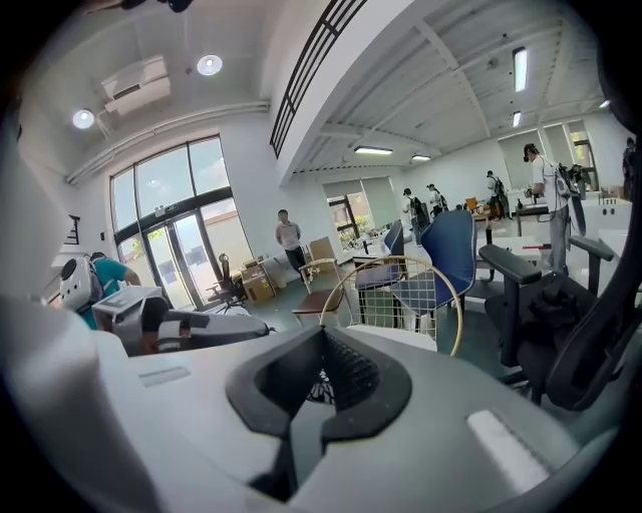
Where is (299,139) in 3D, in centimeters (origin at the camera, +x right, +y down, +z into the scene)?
(-38.6, -171.9, 195.1)

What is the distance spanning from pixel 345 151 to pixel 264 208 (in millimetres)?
2293

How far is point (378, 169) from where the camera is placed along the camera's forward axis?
15.844ft

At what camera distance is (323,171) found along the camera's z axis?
3.960 metres

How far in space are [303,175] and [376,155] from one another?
2150mm

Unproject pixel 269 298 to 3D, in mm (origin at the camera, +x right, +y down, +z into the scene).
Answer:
(-1049, 833, 2699)

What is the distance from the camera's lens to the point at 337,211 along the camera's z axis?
14.484 feet

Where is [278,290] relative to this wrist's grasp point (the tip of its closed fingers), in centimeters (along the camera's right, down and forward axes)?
(-95.8, 69.5, 290.5)

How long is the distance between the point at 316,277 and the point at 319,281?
0.936 feet

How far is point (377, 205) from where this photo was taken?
16.213 ft

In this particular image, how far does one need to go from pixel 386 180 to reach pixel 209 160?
5.657 m

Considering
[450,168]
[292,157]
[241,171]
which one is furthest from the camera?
[450,168]

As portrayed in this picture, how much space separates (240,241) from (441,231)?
3697 millimetres

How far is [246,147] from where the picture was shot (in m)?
3.035

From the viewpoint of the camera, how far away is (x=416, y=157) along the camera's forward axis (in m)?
3.636

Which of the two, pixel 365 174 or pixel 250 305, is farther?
pixel 365 174

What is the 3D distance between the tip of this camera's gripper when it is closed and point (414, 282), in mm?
1004

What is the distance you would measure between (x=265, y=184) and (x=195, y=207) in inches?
69.73

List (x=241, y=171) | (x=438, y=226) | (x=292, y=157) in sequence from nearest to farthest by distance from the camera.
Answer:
(x=438, y=226) < (x=292, y=157) < (x=241, y=171)

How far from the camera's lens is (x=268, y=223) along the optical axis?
3.356 m

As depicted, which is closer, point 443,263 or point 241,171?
point 443,263

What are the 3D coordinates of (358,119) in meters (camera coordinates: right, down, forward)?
(0.555, -2.234, 2.005)

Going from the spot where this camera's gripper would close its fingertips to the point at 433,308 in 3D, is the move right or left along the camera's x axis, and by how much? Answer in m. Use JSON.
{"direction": "right", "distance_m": 0.536}

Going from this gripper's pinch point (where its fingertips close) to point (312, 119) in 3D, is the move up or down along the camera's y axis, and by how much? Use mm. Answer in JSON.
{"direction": "up", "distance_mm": 1743}

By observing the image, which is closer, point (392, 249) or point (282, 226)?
point (392, 249)

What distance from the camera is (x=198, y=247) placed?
2.914 m

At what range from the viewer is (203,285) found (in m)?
2.961
